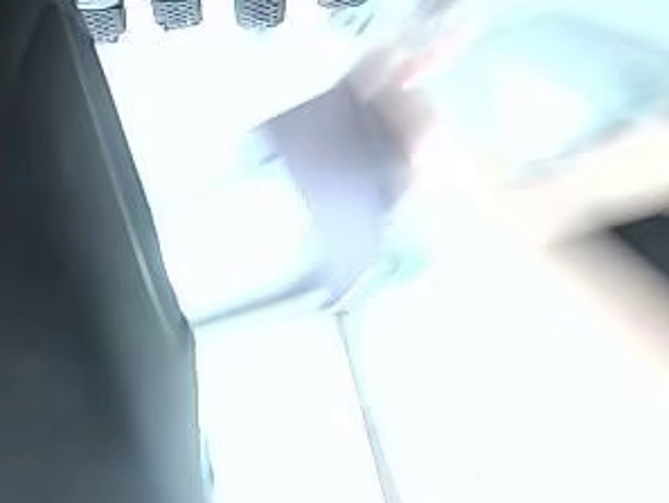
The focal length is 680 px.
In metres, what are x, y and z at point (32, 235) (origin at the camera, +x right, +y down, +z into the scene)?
(-0.025, -0.001, 0.054)

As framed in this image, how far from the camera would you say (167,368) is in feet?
0.233

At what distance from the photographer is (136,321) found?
6.6 cm

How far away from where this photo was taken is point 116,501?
0.067m

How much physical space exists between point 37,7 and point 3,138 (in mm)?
13

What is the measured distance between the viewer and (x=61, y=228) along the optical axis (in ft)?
0.184

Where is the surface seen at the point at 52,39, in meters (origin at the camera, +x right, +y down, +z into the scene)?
(-0.025, -0.019, 0.055)

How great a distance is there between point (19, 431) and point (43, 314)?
0.44 inches

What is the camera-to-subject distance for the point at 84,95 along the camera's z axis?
0.059 metres

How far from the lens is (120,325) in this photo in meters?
0.064

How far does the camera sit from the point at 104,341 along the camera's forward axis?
2.47 inches

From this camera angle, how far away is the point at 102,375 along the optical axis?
63mm

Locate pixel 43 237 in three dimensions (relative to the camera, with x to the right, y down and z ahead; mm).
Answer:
(-25, -1, 55)

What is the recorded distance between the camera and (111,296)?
0.063 metres
